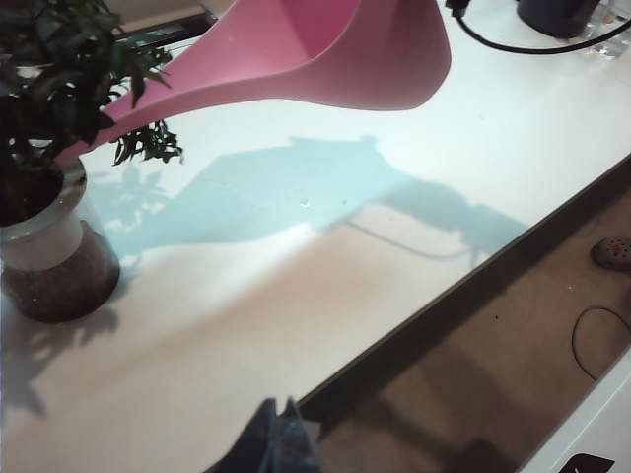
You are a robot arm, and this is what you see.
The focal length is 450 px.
1. Give me the range from the camera to the spot at [603, 403]. Use a full sentence.
From the lens, the spot at [603, 403] is about 44.6 cm away.
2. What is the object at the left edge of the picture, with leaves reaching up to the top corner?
A potted plant
3. I want to know how far the plant located at [49, 90] is from the camera. Use a full sentence.
Along the camera's viewing axis, the plant located at [49, 90] is 21.4 cm out.
4. Distance of the shoe located at [613, 253] from the lens? Use a full sentence.
From where the picture was taken, the shoe located at [613, 253] is about 145.1 cm away.
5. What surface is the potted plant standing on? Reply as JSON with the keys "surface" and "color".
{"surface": "table", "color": "white"}
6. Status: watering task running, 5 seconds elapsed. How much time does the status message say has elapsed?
5 seconds
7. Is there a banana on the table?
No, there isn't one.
